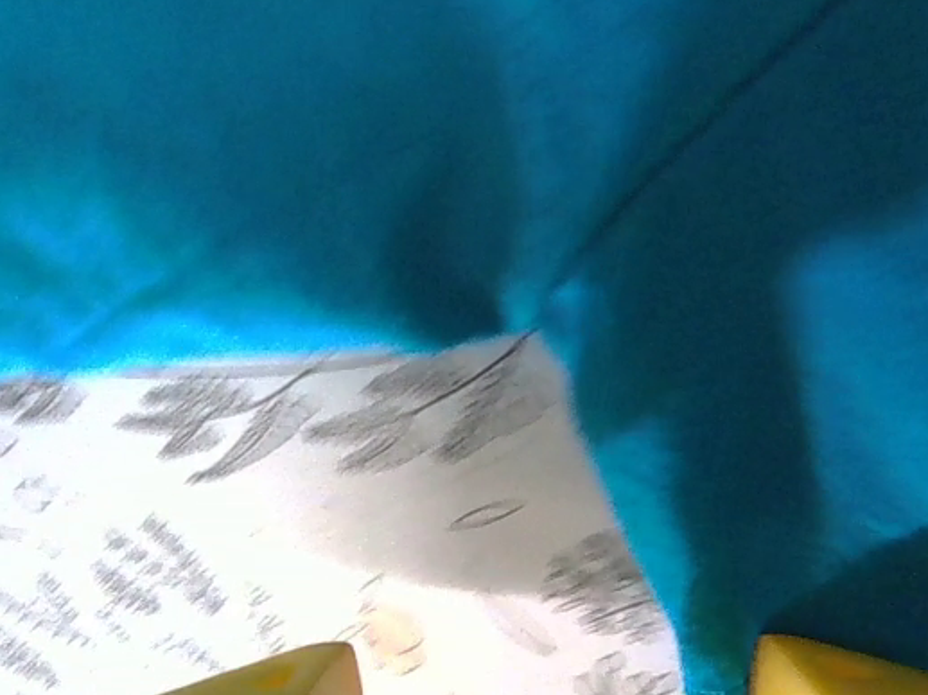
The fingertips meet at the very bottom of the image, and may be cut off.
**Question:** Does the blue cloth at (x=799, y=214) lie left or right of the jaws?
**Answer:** I'm going with right.

